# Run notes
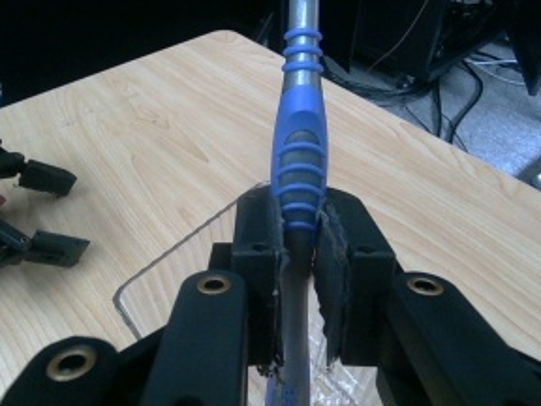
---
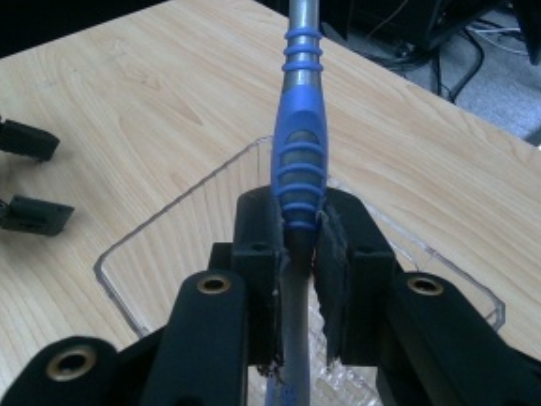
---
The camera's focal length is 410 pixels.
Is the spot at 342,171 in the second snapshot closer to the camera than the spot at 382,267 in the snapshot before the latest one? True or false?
false
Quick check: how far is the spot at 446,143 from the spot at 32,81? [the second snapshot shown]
401 mm
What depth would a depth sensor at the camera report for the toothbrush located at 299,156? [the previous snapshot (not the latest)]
96 mm
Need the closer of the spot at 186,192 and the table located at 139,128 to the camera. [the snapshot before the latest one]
the spot at 186,192
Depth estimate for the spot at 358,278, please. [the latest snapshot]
76 mm
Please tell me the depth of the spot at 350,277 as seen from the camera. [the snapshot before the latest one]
76 mm
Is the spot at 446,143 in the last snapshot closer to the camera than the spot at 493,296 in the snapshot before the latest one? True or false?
false
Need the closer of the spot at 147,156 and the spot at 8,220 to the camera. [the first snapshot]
the spot at 8,220
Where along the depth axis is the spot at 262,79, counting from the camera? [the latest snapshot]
411 mm
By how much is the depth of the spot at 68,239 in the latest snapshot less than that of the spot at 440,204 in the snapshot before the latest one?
73 mm
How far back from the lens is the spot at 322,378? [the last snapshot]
221 mm
